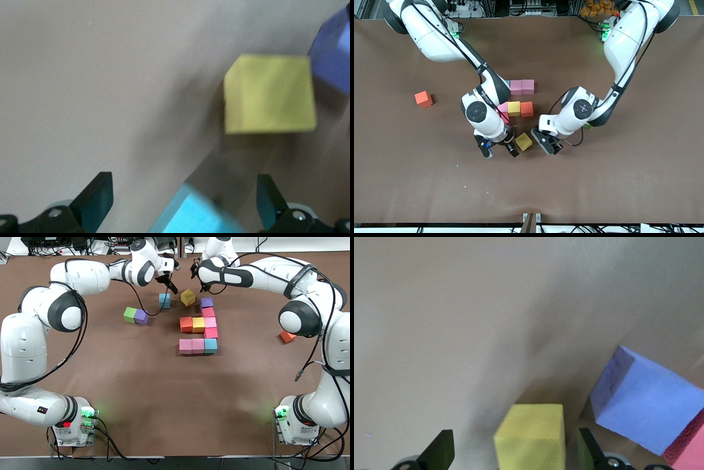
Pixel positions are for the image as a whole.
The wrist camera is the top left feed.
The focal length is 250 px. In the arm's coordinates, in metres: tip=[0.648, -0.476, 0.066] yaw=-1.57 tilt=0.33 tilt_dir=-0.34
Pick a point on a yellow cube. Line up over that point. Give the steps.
Yellow cube: pixel (269, 93)
Where the gripper would land: (181, 175)
Error right in the picture ≈ 0.067 m
Error up in the picture ≈ 0.066 m
Picture right, in the arm's axes = (cos(yaw), sin(yaw)) = (cos(-1.57), sin(-1.57)) = (0.001, -1.000)
Picture up, in the arm's axes = (-sin(yaw), cos(yaw)) = (1.000, 0.001)
Move = error right · picture right + error up · picture up = 0.067 · (0.001, -1.000) + 0.066 · (1.000, 0.001) = (0.066, -0.067) m
Target = tip + move = (0.648, -0.476) + (0.066, -0.067) = (0.714, -0.543) m
Length of the move = √(0.066² + (-0.067)²) = 0.094 m
Lined up already (within 0.02 m)? 0.094 ≥ 0.02, so no
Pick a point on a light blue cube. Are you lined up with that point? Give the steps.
Light blue cube: pixel (196, 222)
Where the gripper would land: (181, 175)
Error right in the picture ≈ 0.008 m
Error up in the picture ≈ -0.026 m
Picture right, in the arm's axes = (cos(yaw), sin(yaw)) = (cos(-1.57), sin(-1.57)) = (0.001, -1.000)
Picture up, in the arm's axes = (-sin(yaw), cos(yaw)) = (1.000, 0.001)
Move = error right · picture right + error up · picture up = 0.008 · (0.001, -1.000) + (-0.026) · (1.000, 0.001) = (-0.026, -0.008) m
Target = tip + move = (0.648, -0.476) + (-0.026, -0.008) = (0.622, -0.484) m
Length of the move = √((-0.026)² + (-0.008)²) = 0.027 m
Lined up (within 0.02 m)? 0.027 ≥ 0.02, so no
